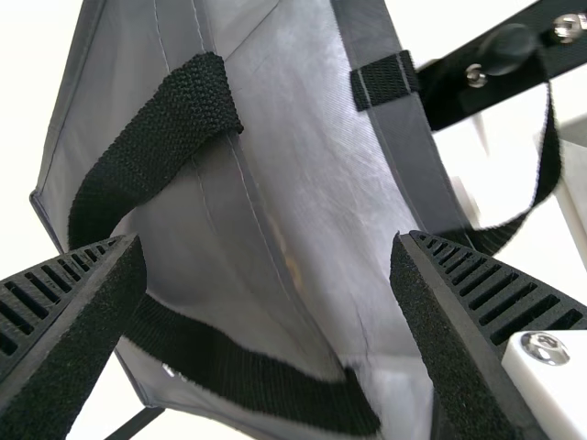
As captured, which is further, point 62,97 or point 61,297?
point 62,97

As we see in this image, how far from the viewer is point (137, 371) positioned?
0.416 metres

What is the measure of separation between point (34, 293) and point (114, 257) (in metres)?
0.022

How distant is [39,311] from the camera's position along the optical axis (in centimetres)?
7.7

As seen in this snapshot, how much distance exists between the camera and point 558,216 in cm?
34.5

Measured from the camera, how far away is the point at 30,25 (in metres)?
0.457

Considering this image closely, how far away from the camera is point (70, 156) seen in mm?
271

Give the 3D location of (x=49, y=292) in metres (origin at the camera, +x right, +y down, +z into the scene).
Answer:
(-0.056, 0.017, 0.082)

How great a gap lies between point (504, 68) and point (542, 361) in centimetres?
18.4

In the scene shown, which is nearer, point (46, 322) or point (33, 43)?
point (46, 322)

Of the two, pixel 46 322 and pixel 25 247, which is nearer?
pixel 46 322

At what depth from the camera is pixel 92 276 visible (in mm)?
90

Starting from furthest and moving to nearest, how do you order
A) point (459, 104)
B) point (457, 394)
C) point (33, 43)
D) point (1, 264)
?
point (33, 43), point (1, 264), point (459, 104), point (457, 394)

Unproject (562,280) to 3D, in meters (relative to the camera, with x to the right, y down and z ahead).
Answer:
(0.274, 0.062, 0.364)

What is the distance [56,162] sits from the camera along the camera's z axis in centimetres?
30.2

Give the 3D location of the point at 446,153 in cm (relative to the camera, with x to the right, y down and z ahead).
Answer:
(9.6, -4.2, 22.8)

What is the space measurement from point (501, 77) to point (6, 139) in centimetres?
49.5

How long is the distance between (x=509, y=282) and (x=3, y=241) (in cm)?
47.4

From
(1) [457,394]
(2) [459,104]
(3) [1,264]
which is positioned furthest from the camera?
(3) [1,264]

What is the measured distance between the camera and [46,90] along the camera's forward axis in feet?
1.477

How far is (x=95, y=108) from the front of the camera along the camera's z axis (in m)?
0.215

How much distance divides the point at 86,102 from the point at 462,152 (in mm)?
238

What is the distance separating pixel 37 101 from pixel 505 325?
54.3cm
